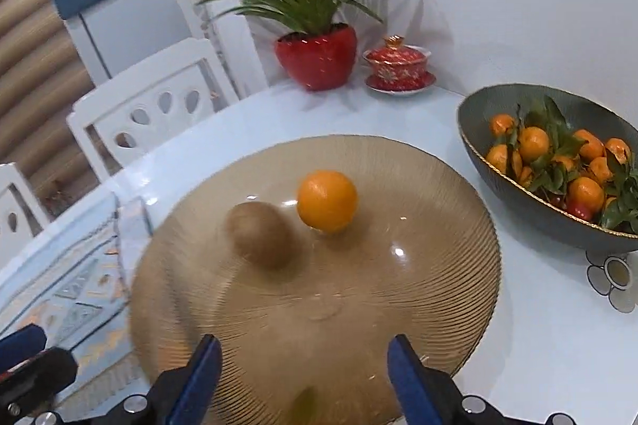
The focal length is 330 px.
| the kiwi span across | 53 millimetres |
